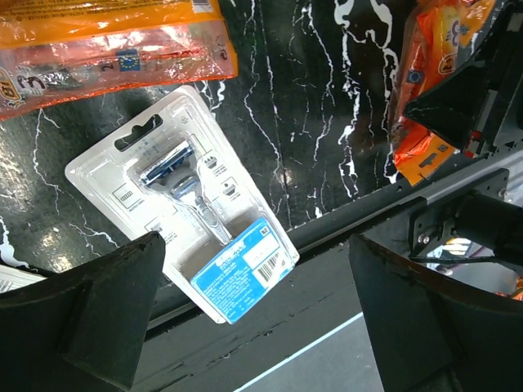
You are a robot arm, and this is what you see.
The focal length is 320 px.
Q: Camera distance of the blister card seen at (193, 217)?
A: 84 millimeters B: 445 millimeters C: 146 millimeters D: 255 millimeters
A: D
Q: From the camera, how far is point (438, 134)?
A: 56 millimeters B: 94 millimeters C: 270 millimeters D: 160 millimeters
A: C
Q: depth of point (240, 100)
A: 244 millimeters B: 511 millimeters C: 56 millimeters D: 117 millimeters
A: A
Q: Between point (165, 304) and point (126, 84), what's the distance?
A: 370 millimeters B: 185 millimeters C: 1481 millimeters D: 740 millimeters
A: B
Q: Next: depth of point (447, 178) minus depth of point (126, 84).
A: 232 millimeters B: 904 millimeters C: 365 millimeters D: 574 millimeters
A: A
